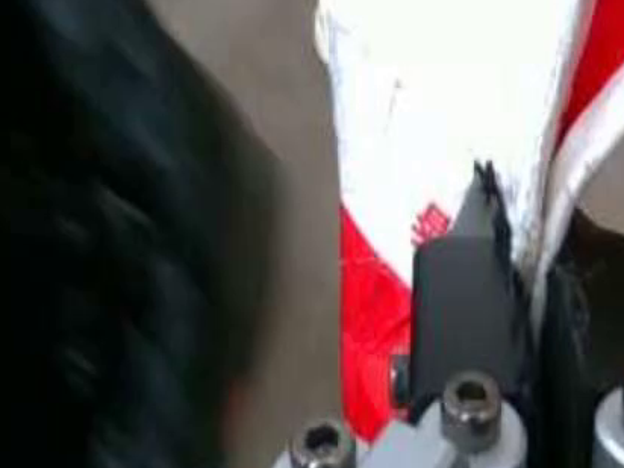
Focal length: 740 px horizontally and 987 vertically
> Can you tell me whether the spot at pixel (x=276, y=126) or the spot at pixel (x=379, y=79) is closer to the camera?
spot at pixel (x=379, y=79)
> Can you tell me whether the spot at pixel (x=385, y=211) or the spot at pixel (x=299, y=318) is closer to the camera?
spot at pixel (x=385, y=211)
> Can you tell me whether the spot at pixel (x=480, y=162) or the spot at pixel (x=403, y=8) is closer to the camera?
spot at pixel (x=480, y=162)
